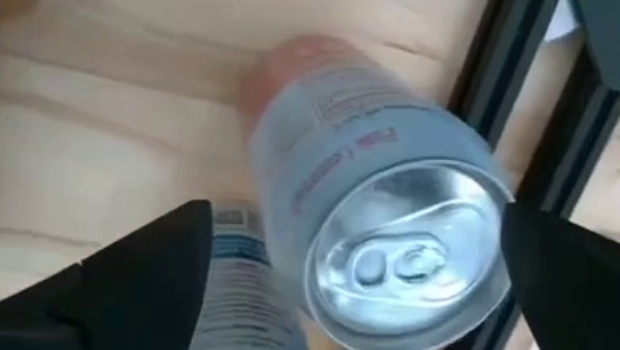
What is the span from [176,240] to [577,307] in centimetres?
6.5

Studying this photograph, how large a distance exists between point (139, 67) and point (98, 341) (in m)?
0.158

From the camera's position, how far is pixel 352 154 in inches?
4.55

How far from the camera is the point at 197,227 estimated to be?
0.095 metres

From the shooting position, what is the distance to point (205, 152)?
0.223m

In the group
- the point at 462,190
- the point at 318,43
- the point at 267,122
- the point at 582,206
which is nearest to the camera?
the point at 462,190

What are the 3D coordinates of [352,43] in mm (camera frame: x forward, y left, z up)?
(210, -17, 54)

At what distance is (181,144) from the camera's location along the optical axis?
21.9 cm

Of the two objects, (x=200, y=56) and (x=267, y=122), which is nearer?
(x=267, y=122)

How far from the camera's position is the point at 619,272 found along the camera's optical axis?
0.243 feet

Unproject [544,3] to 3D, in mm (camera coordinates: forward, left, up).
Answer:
(192, -89, 65)

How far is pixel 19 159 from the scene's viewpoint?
210 millimetres

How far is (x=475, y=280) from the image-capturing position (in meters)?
0.128

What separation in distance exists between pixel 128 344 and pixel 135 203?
165 millimetres

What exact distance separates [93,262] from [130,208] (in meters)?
0.160

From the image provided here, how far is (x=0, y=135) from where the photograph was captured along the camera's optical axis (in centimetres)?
20.5

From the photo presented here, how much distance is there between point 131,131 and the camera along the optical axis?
0.213m

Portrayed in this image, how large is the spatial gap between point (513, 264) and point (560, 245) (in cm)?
1.7

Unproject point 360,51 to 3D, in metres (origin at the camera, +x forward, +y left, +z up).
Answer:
(0.195, -0.019, 0.047)

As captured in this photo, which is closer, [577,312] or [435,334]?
[577,312]

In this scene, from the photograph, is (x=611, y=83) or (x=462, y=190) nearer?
(x=462, y=190)

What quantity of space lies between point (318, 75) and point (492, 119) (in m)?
0.093

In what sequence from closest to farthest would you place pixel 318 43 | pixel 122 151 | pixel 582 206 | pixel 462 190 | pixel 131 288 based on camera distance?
pixel 131 288 < pixel 462 190 < pixel 318 43 < pixel 122 151 < pixel 582 206
